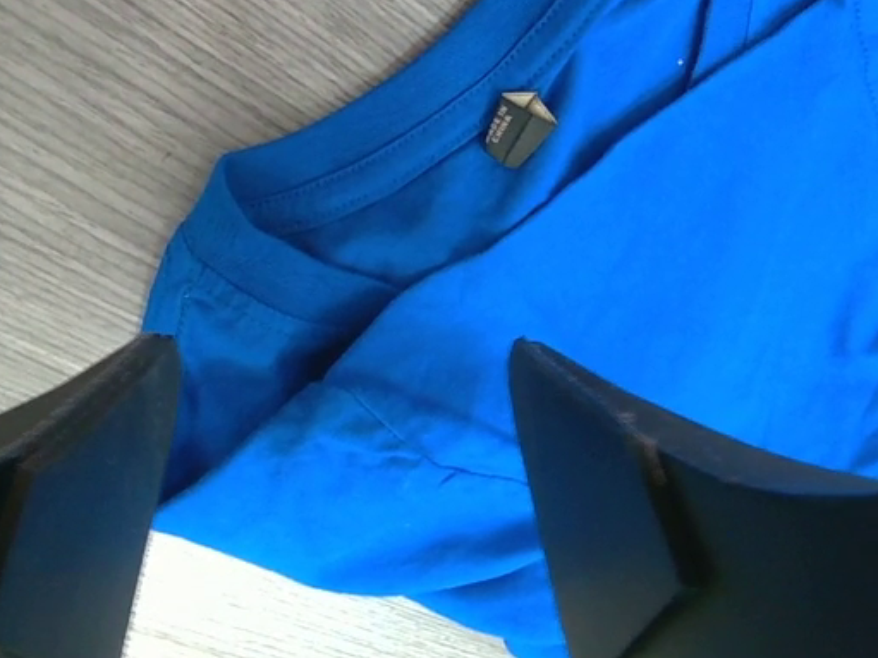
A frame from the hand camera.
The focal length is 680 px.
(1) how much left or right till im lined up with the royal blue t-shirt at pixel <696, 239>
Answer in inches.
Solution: Right 4.1 inches.
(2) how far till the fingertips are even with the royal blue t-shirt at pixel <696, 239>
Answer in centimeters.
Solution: 5.2 centimeters.
